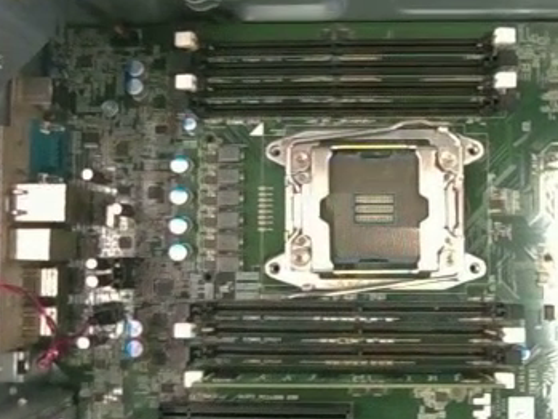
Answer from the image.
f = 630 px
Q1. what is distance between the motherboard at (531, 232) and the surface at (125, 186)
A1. approx. 19.7 cm

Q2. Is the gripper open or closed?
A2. No gripper is visible.

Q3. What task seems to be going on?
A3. It looks like computer assembly or repair work, though no part is being handled in view.

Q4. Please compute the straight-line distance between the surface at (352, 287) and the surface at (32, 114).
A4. approx. 17.2 cm

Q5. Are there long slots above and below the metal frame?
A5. Yes, there are long dark slots both above and below the metal frame.

